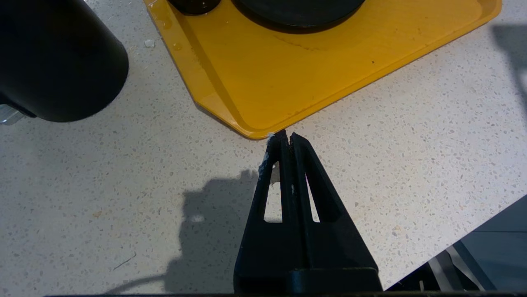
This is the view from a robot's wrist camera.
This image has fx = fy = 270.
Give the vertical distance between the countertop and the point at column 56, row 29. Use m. 0.095
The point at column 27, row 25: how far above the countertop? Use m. 0.113
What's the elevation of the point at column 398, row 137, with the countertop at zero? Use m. 0.000
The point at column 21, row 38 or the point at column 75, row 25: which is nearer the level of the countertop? point at column 75, row 25
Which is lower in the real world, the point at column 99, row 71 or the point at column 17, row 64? point at column 99, row 71
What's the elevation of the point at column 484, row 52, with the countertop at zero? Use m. 0.000
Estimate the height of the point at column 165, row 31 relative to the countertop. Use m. 0.034
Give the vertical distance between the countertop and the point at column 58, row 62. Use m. 0.074
